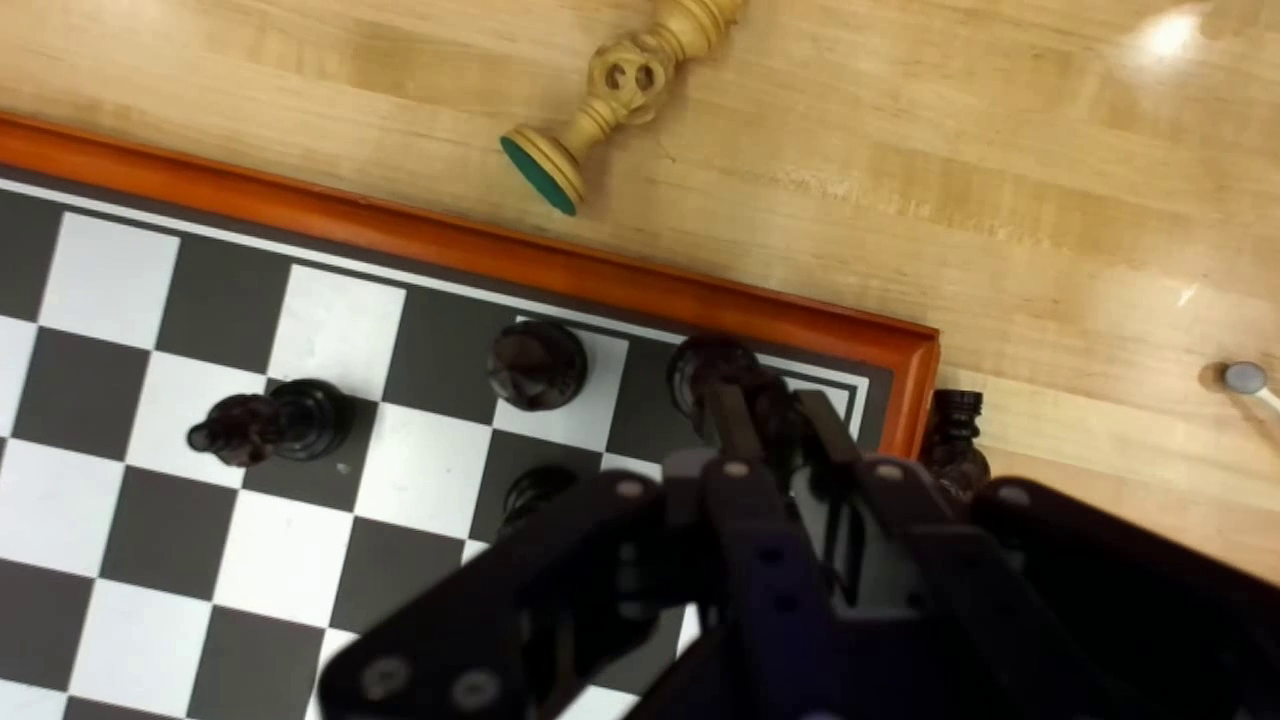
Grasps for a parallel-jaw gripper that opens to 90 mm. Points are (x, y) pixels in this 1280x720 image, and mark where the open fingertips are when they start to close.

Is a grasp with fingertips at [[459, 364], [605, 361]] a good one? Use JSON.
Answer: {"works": true}

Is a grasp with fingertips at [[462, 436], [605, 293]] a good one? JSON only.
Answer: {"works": true}

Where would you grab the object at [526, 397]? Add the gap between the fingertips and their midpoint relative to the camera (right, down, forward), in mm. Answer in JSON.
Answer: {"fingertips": [[466, 364], [599, 365]], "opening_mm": 38, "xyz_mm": [-31, 1, 208]}

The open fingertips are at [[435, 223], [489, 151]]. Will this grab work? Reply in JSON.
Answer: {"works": false, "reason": "finger_hits_object"}

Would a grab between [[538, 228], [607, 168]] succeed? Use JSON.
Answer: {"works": true}

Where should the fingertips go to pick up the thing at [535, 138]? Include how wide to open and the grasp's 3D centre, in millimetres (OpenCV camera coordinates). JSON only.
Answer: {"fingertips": [[517, 212], [589, 142]], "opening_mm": 36, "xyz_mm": [-32, -66, 264]}

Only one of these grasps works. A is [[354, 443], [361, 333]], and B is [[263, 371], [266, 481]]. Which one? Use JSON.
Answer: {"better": "B", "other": "misses"}

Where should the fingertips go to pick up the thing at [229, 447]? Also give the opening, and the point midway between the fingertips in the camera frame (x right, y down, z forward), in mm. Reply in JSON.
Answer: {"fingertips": [[255, 365], [267, 488]], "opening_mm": 36, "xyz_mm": [-111, 19, 215]}

